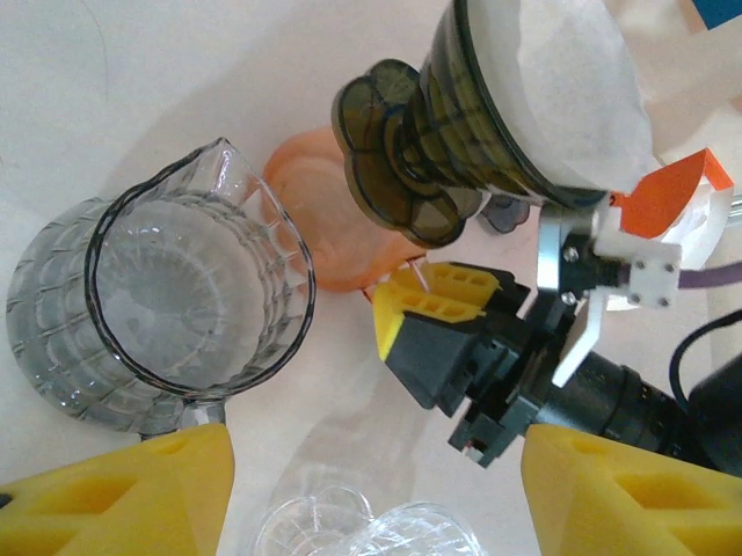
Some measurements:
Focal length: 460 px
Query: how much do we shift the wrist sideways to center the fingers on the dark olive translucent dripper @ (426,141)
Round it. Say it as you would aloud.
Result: Right two centimetres
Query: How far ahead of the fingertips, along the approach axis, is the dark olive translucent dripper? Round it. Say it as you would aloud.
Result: Thirteen centimetres
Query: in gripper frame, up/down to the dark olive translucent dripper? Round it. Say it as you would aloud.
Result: Up four centimetres
